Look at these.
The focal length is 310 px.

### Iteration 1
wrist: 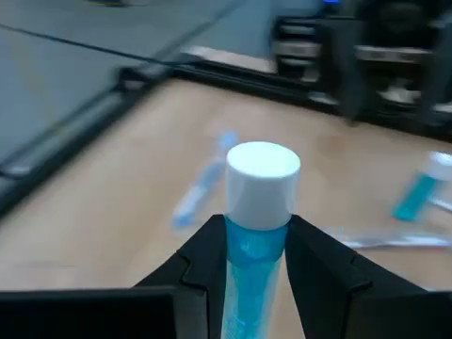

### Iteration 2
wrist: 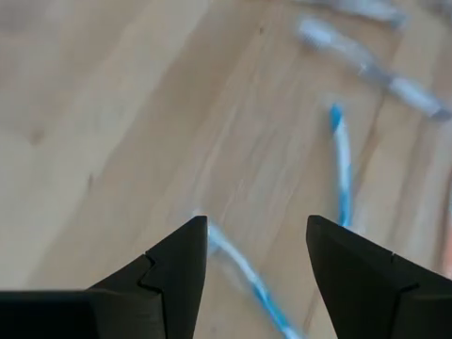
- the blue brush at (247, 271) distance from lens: 0.22 m
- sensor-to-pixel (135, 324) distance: 0.05 m
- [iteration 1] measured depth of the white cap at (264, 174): 0.08 m
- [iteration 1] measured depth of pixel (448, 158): 0.32 m
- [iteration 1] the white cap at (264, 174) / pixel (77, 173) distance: 0.37 m
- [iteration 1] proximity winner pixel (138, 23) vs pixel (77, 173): pixel (77, 173)
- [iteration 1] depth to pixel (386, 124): 0.51 m
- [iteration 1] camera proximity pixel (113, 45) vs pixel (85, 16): pixel (113, 45)
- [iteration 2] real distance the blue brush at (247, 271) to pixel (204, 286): 0.03 m
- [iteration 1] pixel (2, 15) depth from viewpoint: 3.23 m
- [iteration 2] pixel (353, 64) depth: 0.30 m
